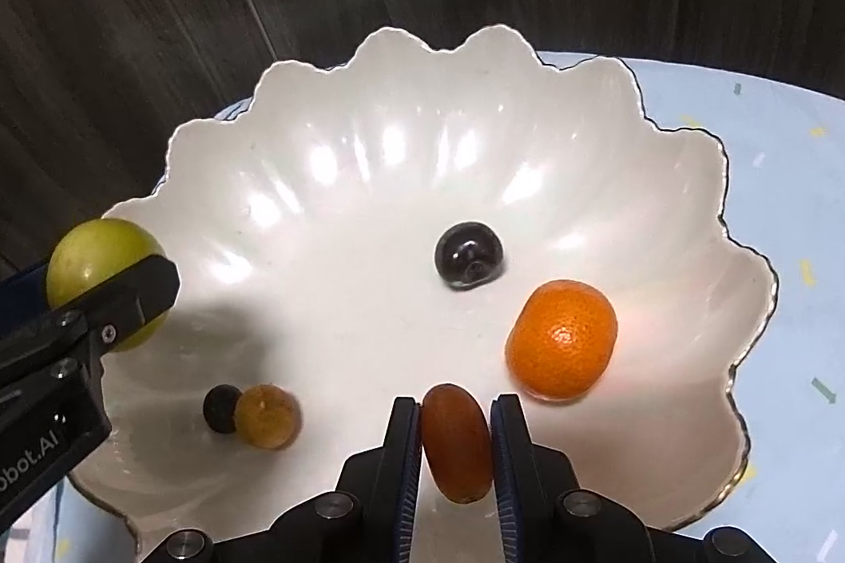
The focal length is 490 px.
To wedge a folded napkin into the gap between the small oval brown-orange fruit seen at (459,443) and the small yellow-brown fruit seen at (267,415), which side of the small oval brown-orange fruit seen at (459,443) should it go against, from the camera's view: right or left?
left
A laser rangefinder at the camera fires one pulse that strikes both the mandarin seen at (563,339) and the small oval brown-orange fruit seen at (459,443). Does the reflection off the mandarin seen at (563,339) come back earlier?
no
Which one, the dark plum or the large green round fruit seen at (100,259), is not the leftmost of the two?
the dark plum
To widen the gap between the mandarin seen at (563,339) and the large green round fruit seen at (100,259) by moving only the large green round fruit seen at (100,259), should it be shoved left or right in the image?
left
